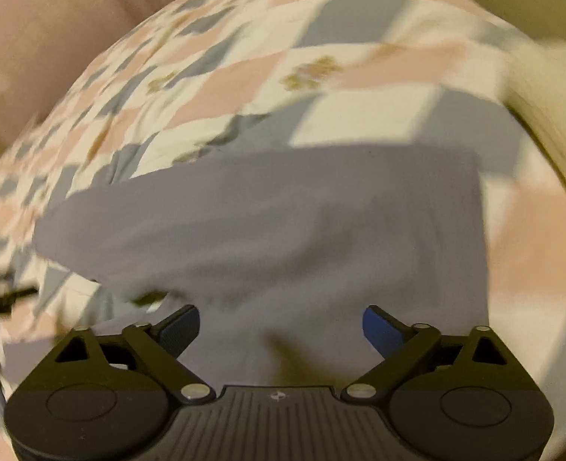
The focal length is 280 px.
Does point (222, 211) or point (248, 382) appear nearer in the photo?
point (248, 382)

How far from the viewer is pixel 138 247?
0.316m

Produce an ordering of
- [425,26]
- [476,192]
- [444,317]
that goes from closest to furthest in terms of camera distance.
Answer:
[444,317] < [476,192] < [425,26]

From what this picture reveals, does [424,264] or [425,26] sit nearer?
[424,264]

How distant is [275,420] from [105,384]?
4.1cm

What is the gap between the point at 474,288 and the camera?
0.187m

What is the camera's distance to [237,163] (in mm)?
311

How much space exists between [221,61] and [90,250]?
384 mm

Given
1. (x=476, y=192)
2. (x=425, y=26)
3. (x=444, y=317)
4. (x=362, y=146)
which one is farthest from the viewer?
(x=425, y=26)

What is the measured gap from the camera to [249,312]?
0.743 ft

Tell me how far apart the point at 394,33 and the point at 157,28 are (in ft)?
2.499

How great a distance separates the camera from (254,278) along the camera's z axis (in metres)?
0.237

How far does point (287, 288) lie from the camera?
8.98 inches

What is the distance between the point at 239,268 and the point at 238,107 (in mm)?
248

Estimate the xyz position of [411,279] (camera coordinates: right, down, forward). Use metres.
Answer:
(0.102, 0.038, 0.203)

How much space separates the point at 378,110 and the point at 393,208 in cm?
12.5

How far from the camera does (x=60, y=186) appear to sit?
51.0 cm

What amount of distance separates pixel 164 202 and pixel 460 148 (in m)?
0.340

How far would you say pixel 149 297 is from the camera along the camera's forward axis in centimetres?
27.8

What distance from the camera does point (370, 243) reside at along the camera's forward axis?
8.75 inches

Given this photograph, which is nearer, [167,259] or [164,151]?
[167,259]

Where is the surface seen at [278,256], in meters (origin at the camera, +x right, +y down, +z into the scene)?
(-0.004, 0.022, 0.237)

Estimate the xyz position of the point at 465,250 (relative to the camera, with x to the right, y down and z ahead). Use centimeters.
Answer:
(15.5, 1.5, 20.1)
